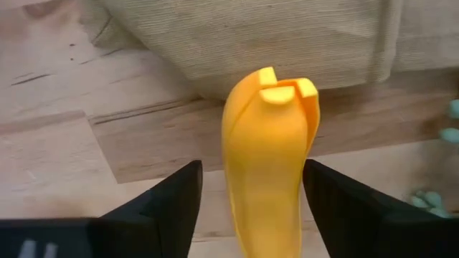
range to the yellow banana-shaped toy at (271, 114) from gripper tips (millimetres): 43
